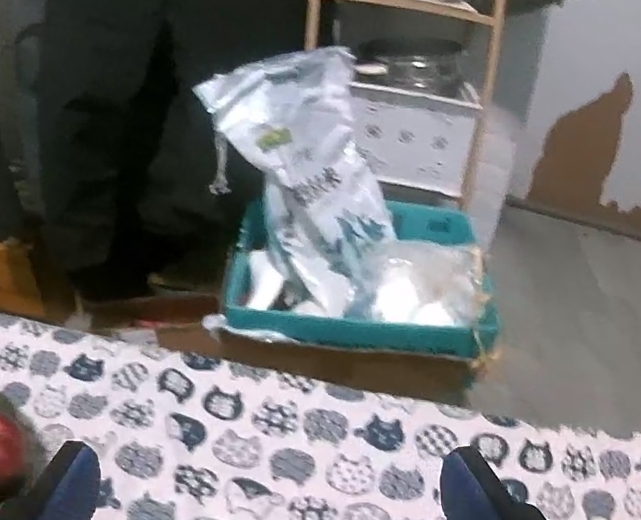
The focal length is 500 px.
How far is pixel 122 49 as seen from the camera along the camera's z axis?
1.826 feet

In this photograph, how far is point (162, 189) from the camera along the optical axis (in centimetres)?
72.2

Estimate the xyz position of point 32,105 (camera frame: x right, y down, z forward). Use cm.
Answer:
(-38.7, -22.8, 58.3)

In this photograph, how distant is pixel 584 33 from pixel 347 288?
1282 millimetres

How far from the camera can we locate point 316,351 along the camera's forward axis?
0.616 meters

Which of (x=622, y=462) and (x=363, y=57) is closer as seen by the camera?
(x=622, y=462)

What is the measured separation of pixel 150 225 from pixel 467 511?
0.733 meters

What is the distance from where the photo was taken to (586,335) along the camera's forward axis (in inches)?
46.32

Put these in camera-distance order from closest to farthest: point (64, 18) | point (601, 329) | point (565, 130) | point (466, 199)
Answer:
point (64, 18), point (466, 199), point (601, 329), point (565, 130)

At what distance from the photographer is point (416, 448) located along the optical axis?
0.425 m

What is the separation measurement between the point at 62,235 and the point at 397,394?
0.527 metres

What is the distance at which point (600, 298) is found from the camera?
1317 millimetres

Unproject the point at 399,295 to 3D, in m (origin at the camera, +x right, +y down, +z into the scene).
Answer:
(0.101, 0.044, 0.631)

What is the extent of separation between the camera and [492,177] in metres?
1.153

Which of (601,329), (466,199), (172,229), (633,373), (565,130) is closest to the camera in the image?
(172,229)

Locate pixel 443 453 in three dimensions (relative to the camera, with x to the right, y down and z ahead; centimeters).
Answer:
(11.6, 17.4, 42.4)

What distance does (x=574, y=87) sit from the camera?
140.5 centimetres

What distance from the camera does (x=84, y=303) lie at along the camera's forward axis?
1001 millimetres

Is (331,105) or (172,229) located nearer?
(331,105)

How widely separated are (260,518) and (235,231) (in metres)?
0.468

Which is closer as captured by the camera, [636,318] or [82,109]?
[82,109]

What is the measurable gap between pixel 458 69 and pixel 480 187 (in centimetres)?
39.4

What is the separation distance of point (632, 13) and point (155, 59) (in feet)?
4.807
